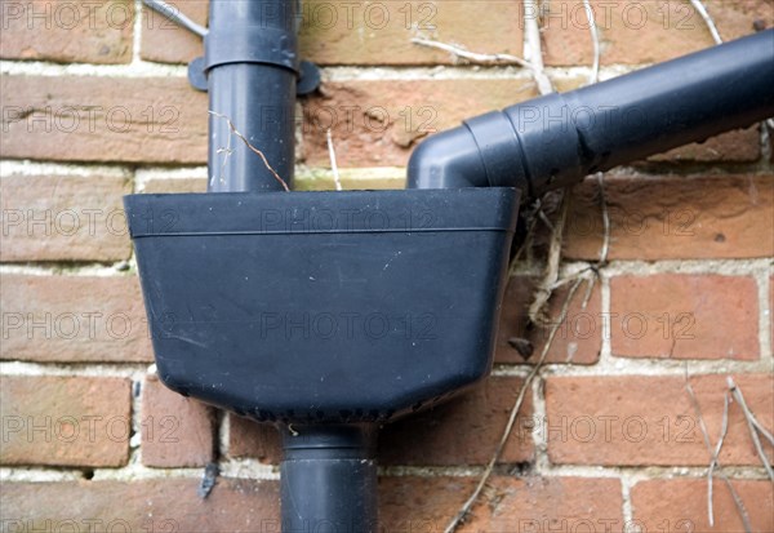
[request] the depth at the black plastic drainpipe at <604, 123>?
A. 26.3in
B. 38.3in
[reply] B
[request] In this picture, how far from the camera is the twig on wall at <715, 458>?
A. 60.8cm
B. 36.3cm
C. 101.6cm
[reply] C
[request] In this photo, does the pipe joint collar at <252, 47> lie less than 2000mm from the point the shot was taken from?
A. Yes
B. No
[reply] A
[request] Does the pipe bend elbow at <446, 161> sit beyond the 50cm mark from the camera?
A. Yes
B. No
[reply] A
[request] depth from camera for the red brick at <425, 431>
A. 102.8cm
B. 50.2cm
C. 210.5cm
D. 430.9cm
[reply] A
